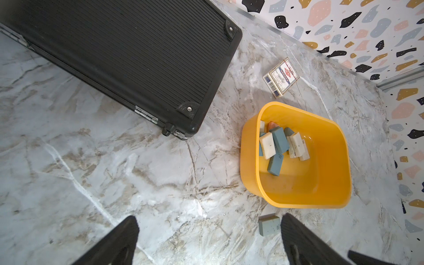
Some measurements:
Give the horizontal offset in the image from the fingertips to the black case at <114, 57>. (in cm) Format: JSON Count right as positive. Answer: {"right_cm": -11.2}
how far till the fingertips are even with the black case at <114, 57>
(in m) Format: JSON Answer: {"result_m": 0.135}
